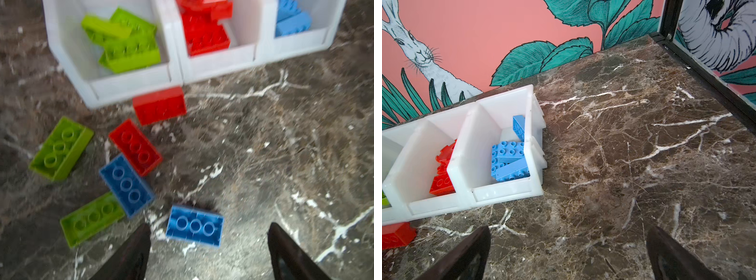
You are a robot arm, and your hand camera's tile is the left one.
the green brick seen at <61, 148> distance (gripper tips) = 0.210 m
